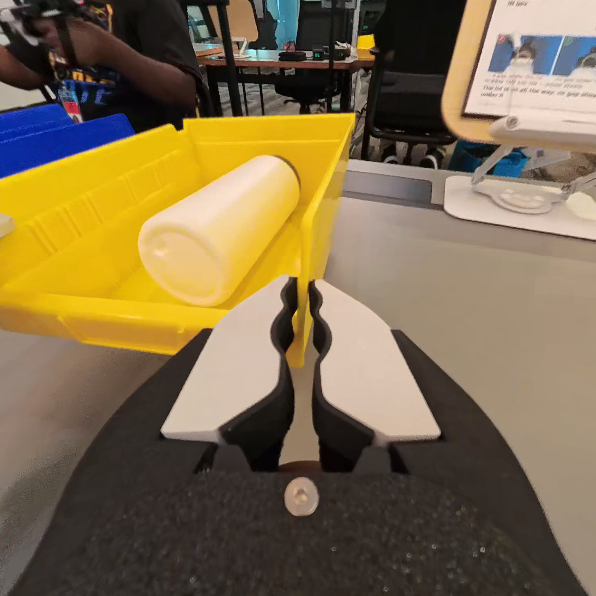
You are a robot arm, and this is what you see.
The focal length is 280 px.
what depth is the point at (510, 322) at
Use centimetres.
27.5

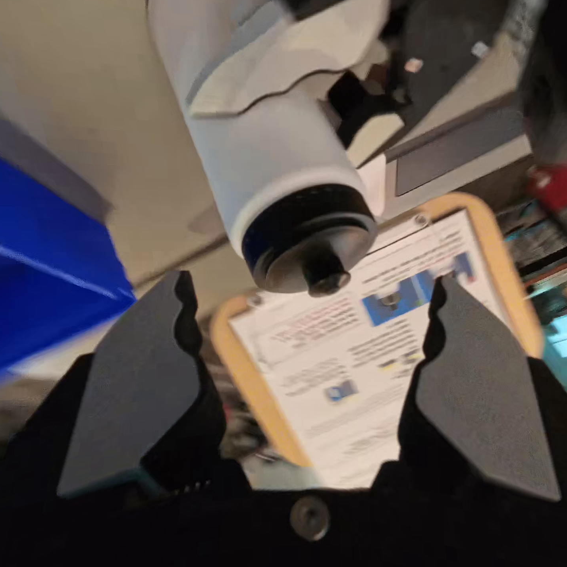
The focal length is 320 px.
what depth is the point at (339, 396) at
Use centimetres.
37.2

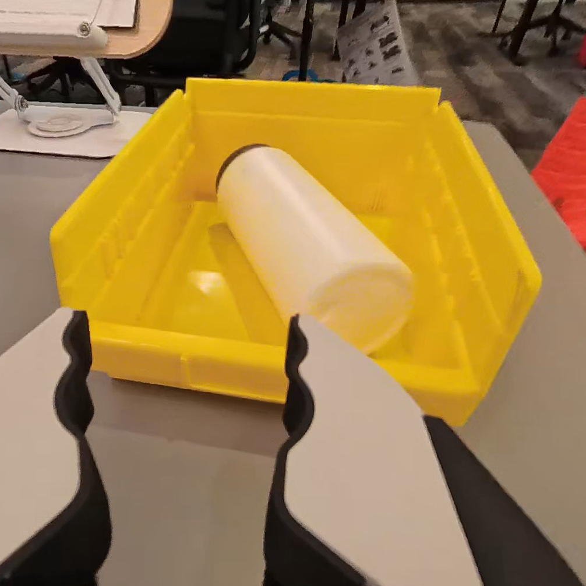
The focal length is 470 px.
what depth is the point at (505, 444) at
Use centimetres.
27.4

